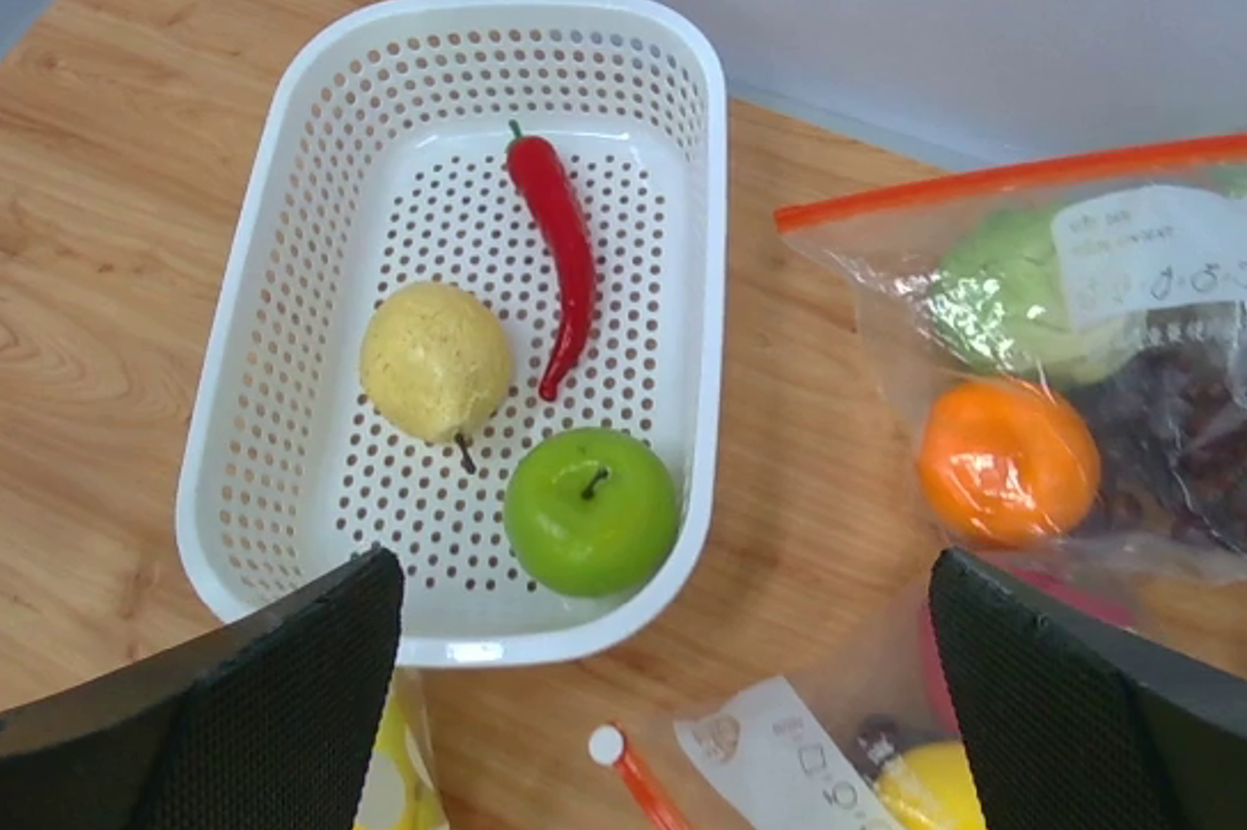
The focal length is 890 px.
If your backpack had only a little room left, which would be easier to squeeze in: the orange at pixel column 1007, row 455 or the basket at pixel column 379, row 193? -> the orange
Where should a robot be, left or right of the orange at pixel column 1007, row 455, to pull it away from the side edge of the picture it's nearest? -> left
In the camera image, which one lacks the other on its right side: the yellowish round fruit at pixel column 436, row 365 or the orange at pixel column 1007, row 455? -> the orange
Would the basket at pixel column 379, row 193 overhang the gripper more than the yellowish round fruit at pixel column 436, row 365 does? -> yes
